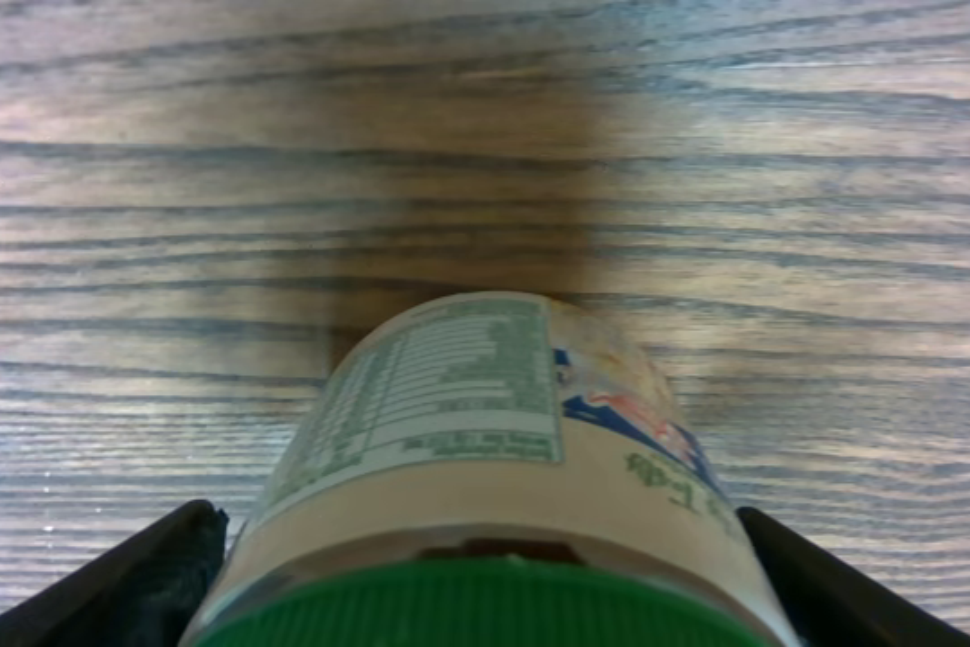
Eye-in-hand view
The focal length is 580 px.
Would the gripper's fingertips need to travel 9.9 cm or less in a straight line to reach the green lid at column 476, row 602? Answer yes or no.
yes
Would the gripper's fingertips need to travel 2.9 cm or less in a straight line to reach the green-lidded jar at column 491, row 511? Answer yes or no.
no
